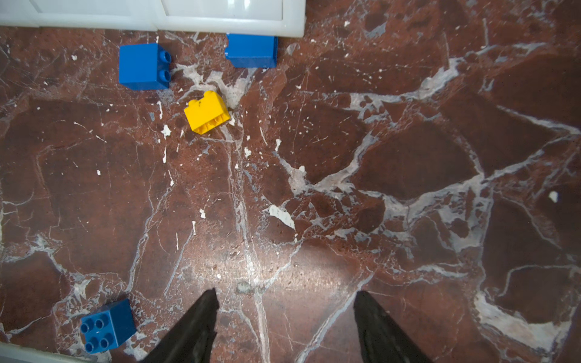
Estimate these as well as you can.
Counting sideways only, which of the blue lego at (107, 327) or the blue brick at (251, 50) sits farther from the left side of the frame?

The blue brick

If the blue lego at (107, 327) is struck on the side facing away from the yellow lego at (206, 112), which way does it get knocked from the camera's view, right or left?

Right

